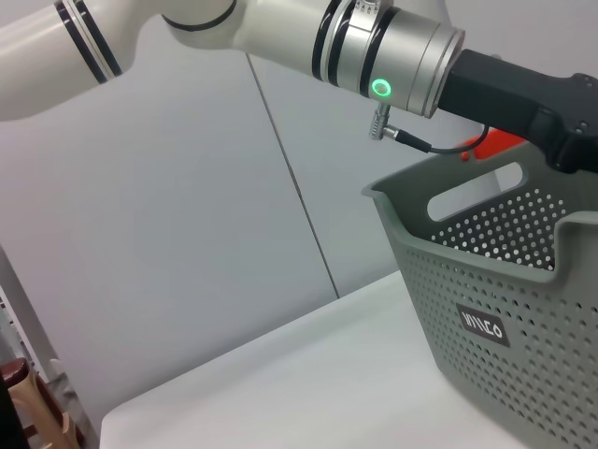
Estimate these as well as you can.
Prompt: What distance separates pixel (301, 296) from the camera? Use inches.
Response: About 34.1 in.

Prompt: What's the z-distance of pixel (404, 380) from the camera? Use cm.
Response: About 56.9 cm.

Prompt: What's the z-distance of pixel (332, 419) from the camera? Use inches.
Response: About 21.6 in.

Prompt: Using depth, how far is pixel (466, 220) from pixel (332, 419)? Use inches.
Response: About 9.6 in.

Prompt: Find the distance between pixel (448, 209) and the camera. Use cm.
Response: About 90.5 cm.

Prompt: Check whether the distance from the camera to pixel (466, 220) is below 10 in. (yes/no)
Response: No.

